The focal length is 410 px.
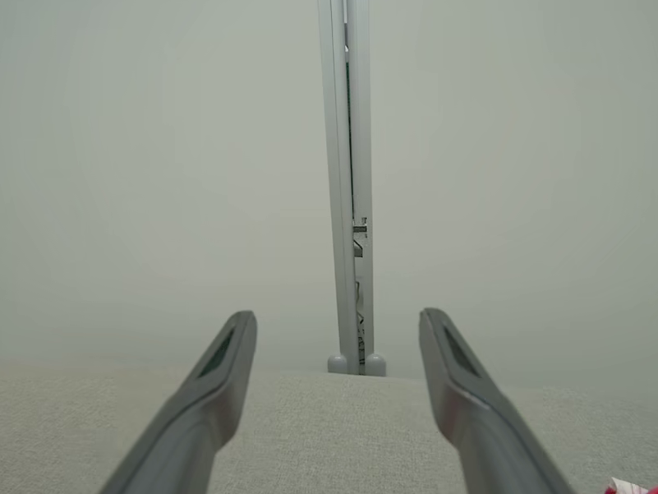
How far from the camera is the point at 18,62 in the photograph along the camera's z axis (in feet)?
2.307

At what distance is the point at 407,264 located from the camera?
0.696 m

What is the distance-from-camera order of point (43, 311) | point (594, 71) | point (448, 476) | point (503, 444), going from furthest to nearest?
point (43, 311)
point (594, 71)
point (448, 476)
point (503, 444)

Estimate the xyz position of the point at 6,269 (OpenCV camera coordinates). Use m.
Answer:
(-0.679, 0.047, 0.840)

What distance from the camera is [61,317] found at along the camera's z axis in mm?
851

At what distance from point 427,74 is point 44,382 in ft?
2.159

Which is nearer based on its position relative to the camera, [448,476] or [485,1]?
[448,476]

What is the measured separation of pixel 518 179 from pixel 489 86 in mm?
145

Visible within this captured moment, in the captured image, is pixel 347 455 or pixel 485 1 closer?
pixel 347 455

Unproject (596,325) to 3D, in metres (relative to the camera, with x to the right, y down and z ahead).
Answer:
(0.443, 0.131, 0.660)

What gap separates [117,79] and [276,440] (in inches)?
25.17

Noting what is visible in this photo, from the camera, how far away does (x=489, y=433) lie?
0.235 feet

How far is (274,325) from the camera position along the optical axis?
770 mm

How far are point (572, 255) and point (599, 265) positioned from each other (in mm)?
45

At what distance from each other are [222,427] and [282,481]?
0.876 feet

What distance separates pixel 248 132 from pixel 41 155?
41.0 centimetres

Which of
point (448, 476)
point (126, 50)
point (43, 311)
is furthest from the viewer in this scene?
point (43, 311)

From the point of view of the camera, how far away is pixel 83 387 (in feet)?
1.534

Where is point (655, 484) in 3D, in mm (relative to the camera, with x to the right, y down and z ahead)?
(245, 178, 289)

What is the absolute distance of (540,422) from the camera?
37.1cm

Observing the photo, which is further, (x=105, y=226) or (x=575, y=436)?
(x=105, y=226)

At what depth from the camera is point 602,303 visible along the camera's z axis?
64.8cm

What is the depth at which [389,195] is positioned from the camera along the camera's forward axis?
66.8 centimetres
